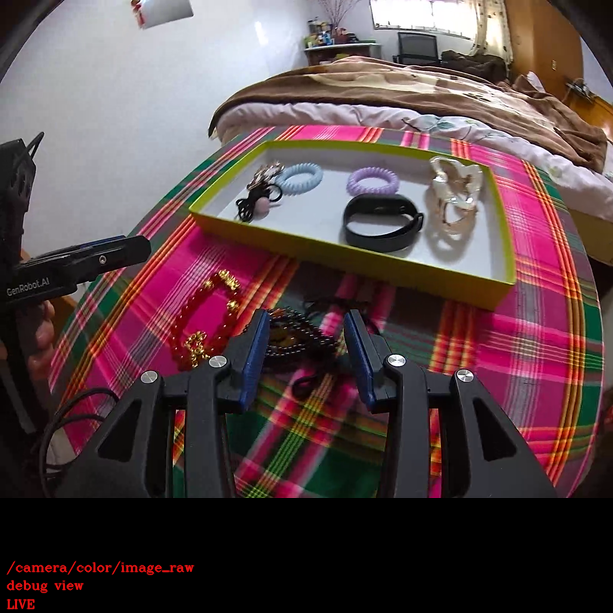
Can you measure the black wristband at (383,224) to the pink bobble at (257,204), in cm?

11.9 cm

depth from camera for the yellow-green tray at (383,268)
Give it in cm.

14.5 cm

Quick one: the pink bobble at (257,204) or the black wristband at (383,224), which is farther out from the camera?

the pink bobble

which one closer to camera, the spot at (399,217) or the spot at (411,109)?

the spot at (399,217)

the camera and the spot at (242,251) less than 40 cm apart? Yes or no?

yes

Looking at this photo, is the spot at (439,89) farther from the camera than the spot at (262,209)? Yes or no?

yes

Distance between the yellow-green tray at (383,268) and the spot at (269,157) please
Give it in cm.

22.9 cm

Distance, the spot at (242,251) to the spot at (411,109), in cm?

62.9 cm

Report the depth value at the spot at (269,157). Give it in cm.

29.7 cm

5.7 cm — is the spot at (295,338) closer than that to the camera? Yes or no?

no

